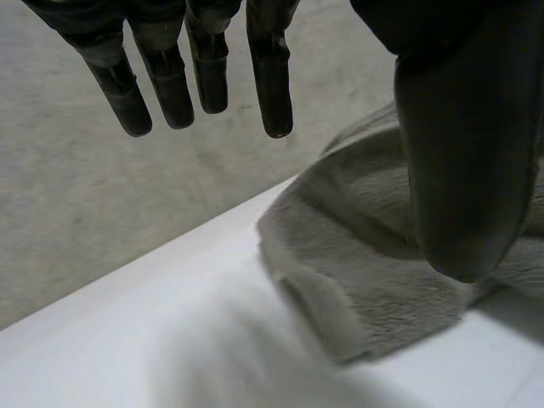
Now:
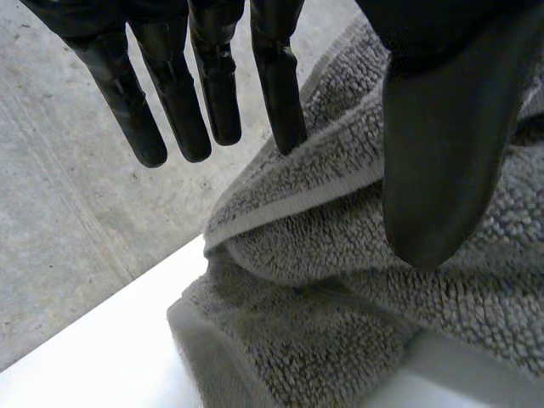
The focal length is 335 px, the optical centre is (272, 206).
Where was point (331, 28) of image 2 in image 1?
out of view
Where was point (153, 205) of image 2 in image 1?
[242, 151]
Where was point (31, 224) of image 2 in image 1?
[145, 155]
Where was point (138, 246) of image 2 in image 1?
[225, 186]
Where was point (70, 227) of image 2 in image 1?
[173, 162]
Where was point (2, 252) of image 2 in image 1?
[124, 175]
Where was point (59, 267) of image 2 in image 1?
[163, 194]
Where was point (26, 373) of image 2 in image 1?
[138, 272]
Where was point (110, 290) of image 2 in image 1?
[200, 220]
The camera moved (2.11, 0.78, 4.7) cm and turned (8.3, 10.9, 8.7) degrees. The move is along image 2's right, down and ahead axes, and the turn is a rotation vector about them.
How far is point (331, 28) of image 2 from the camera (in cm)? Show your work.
Match in image 1: out of view, so can't triangulate
Depth by eye ≈ 99.7 cm
